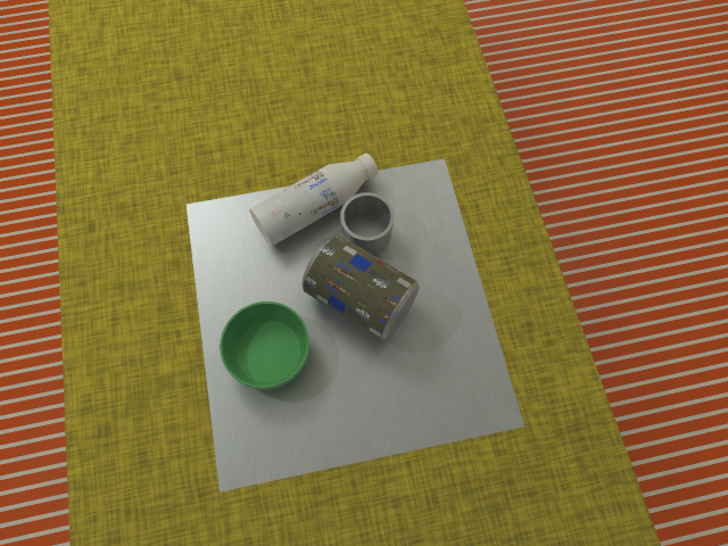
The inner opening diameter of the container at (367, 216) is 53mm.
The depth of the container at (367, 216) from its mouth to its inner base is 41mm.
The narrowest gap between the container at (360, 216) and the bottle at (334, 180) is 11mm.
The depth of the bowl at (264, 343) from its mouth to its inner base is 31mm.
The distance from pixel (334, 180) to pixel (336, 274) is 129mm.
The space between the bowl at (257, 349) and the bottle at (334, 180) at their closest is 75mm.
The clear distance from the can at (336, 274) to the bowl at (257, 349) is 25mm.
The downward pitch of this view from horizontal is 68 degrees.
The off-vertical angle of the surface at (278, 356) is 90 degrees.
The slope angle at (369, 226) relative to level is 0 degrees.
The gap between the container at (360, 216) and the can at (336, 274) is 5mm.
